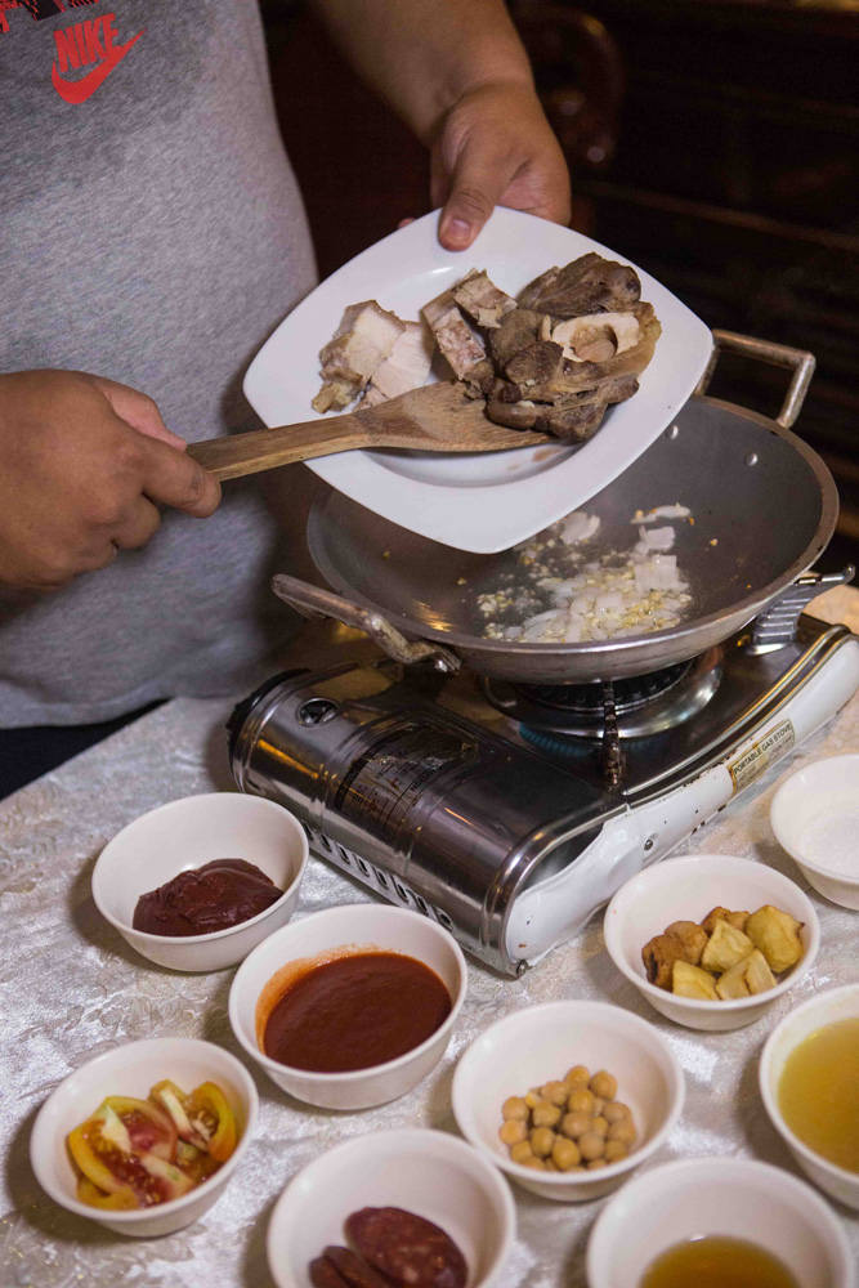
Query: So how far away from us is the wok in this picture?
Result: 103.6 cm
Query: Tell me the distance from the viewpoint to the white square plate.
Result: 97.4 cm
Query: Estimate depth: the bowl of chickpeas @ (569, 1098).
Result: 78.9 cm
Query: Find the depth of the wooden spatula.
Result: 94.4 cm
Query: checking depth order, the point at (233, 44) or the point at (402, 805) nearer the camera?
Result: the point at (402, 805)
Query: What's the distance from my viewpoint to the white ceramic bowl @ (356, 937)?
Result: 86.9 cm
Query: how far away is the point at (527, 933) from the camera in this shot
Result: 84.7 cm
